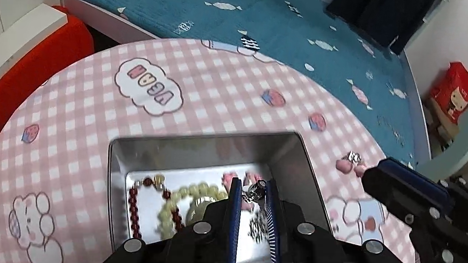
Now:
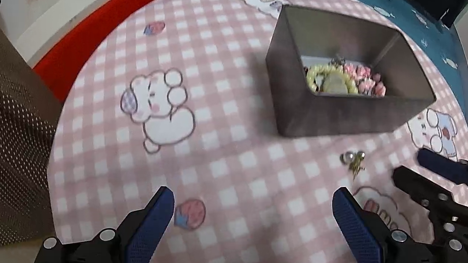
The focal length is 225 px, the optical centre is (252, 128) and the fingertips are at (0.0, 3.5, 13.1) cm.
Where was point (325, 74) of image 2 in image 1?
[193, 195]
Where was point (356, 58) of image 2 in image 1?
[248, 159]
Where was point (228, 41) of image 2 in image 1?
[91, 155]
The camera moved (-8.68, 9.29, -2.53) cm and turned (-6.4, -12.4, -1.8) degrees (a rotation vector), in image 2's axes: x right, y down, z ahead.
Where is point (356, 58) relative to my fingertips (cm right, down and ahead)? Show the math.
Same point in image 1: (248, 159)
Lens distortion: too large to triangulate
Estimated depth: about 23.3 cm
Right of the camera: about 12.0 cm
Down from the camera: about -8.1 cm
Offset = (right, down, depth) - fingertips = (12.0, -8.1, 23.3) - (0.0, 3.5, 13.1) = (12.0, -11.6, 10.2) cm
Between the fingers? no
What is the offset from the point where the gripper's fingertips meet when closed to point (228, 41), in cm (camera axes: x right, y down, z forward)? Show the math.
Same point in image 1: (91, 155)
Lens distortion: too large to triangulate
Estimated depth: about 22.6 cm
Right of the camera: about -2.6 cm
Down from the camera: about -9.3 cm
Offset = (right, down, depth) - fingertips = (-2.6, -9.3, 22.6) - (0.0, 3.5, 13.1) = (-2.6, -12.8, 9.5) cm
Between the fingers? no
